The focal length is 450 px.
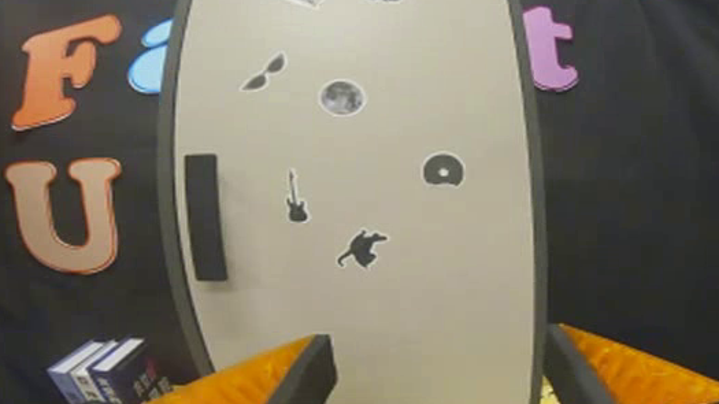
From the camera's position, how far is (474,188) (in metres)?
0.43

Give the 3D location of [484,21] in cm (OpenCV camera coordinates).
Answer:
(12.8, -22.3, 43.2)

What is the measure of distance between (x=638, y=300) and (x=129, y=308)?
125.7 cm

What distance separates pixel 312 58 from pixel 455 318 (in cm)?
32.6

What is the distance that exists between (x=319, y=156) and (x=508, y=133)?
7.55 inches

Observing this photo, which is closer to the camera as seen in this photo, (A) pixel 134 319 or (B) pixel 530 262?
(B) pixel 530 262

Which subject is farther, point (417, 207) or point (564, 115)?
point (564, 115)

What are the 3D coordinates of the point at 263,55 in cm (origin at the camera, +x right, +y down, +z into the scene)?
(-9.7, -16.0, 40.8)

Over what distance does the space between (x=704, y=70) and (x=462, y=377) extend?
113.4 centimetres

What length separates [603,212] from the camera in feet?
3.40

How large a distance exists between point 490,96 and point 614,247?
84.6cm

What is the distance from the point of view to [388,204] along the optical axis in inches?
16.52

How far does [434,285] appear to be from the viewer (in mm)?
426

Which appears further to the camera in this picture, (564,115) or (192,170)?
(564,115)

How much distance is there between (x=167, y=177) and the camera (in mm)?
404

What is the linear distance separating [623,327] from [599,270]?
0.712ft

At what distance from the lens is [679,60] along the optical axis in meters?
0.98

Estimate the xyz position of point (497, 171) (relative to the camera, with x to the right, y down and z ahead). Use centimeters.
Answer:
(13.7, -3.4, 43.2)

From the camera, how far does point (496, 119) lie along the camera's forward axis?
431mm

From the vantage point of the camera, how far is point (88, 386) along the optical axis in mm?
512

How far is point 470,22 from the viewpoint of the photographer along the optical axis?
430 millimetres
